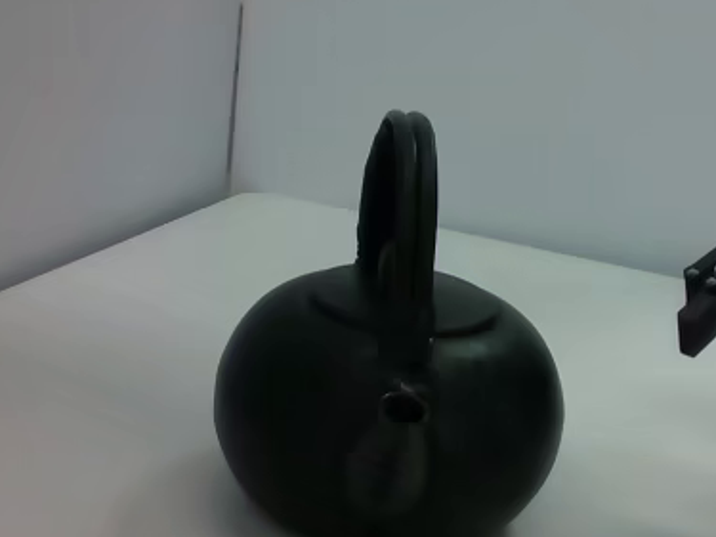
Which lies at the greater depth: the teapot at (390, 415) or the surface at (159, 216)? The surface at (159, 216)
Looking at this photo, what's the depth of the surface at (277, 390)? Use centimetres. About 40.8 centimetres
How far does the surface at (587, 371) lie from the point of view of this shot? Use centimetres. About 62.8 centimetres
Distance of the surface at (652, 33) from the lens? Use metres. About 0.795 metres
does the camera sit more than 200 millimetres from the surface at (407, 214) Yes
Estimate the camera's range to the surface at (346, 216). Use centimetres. About 87.3 centimetres
